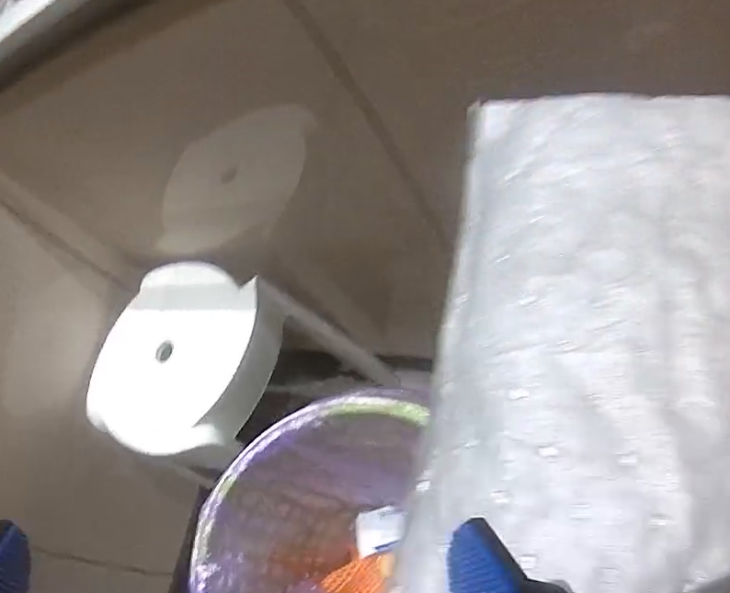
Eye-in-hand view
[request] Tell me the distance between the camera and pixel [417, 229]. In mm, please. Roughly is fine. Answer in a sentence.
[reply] Pixel [417, 229] sits about 620 millimetres away.
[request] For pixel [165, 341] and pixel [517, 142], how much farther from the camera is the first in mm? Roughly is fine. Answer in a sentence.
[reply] Pixel [165, 341] is farther by 451 millimetres.
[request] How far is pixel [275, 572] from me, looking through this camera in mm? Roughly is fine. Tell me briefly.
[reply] Maybe 468 millimetres.
